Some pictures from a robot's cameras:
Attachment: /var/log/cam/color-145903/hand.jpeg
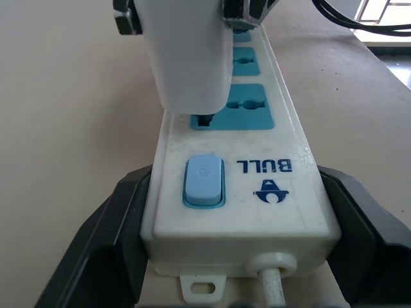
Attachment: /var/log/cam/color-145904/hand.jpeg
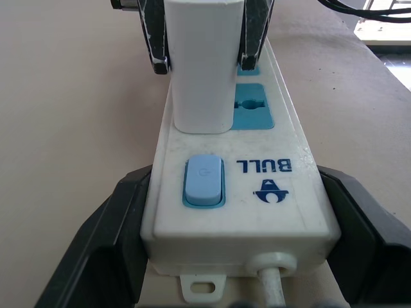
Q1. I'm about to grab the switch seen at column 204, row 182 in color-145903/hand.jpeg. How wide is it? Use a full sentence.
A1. The real-world width of the switch seen at column 204, row 182 in color-145903/hand.jpeg is close to 12 mm.

